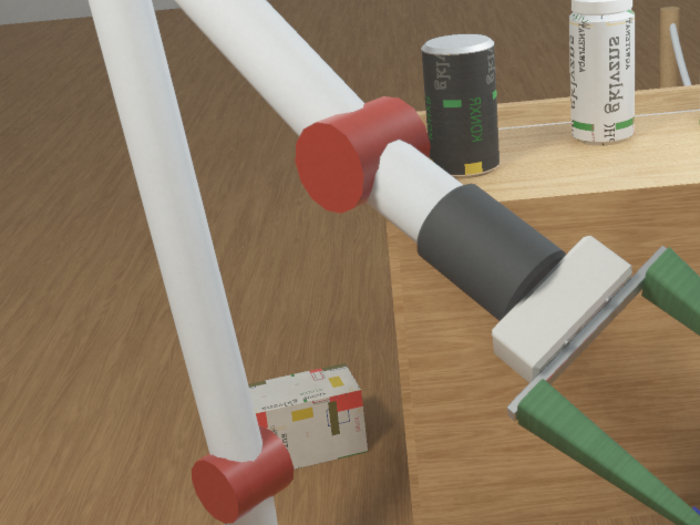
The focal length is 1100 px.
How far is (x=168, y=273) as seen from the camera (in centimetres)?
83.8

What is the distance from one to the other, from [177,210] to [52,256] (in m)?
1.15

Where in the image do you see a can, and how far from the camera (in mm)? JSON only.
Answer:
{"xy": [461, 104], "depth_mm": 990}

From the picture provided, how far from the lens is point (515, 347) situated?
1.951ft

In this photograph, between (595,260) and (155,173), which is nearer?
(595,260)

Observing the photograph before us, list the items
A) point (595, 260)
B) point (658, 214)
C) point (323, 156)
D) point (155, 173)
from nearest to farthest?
point (595, 260), point (323, 156), point (155, 173), point (658, 214)

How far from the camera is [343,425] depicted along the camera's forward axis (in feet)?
3.99

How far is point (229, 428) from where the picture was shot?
0.87 m

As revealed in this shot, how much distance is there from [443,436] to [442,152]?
0.886ft

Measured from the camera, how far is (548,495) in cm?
107.5

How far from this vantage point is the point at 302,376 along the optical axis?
1247 mm

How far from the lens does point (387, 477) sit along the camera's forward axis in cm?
118.8

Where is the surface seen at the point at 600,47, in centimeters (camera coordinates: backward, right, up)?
(-102.9, 23.4, 20.1)

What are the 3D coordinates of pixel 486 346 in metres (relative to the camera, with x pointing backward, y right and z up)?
(-1.012, 0.126, -0.077)

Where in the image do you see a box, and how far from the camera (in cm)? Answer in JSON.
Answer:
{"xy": [314, 413], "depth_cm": 120.2}

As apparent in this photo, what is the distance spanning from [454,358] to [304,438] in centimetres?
26.4

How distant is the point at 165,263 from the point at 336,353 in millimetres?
653

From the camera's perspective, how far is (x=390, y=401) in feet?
4.39

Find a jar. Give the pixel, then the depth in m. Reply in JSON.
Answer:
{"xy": [601, 69], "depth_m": 1.037}

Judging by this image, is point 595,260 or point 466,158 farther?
point 466,158
